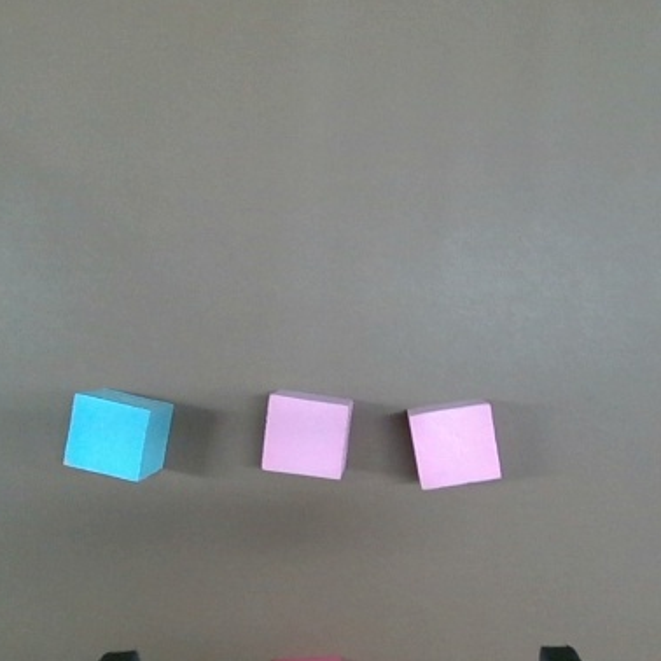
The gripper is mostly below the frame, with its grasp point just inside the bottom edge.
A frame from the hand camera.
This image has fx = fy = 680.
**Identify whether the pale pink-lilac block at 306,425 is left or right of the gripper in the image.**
left

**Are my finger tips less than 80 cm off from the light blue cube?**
yes

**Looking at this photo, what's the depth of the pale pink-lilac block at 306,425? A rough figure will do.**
approximately 52 cm

